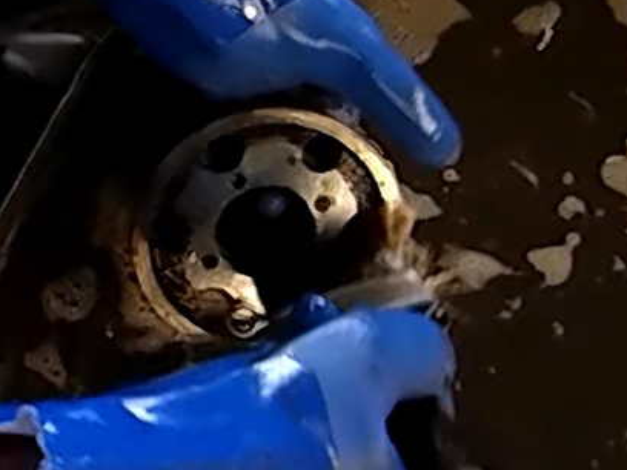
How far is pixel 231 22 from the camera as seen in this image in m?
0.397

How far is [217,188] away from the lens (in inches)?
17.63

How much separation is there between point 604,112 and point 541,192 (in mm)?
63

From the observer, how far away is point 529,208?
21.08 inches

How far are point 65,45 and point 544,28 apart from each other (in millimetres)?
433

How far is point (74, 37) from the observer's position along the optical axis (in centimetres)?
83.0

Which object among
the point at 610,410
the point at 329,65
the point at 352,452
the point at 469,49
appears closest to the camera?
the point at 352,452

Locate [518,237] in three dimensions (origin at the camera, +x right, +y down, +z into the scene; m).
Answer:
(0.106, 0.001, 0.528)

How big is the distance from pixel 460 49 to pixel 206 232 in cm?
19.7

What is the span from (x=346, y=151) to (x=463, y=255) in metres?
0.099

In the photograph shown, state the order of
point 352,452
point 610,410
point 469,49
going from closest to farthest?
point 352,452, point 610,410, point 469,49

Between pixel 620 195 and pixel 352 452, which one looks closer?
pixel 352 452

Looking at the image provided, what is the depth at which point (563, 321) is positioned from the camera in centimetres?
51.5

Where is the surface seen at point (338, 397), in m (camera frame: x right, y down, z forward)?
(0.008, 0.053, 0.323)

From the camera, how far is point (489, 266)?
0.517 metres

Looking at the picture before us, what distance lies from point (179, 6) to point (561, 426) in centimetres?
27.7

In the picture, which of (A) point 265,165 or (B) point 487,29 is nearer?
(A) point 265,165

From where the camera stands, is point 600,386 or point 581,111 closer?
point 600,386

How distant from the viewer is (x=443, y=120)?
0.424 meters

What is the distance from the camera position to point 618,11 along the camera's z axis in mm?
588

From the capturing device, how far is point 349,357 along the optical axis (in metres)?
0.332

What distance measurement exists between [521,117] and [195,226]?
20.4 cm

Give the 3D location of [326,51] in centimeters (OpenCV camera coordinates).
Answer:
(0.5, -7.9, 41.2)
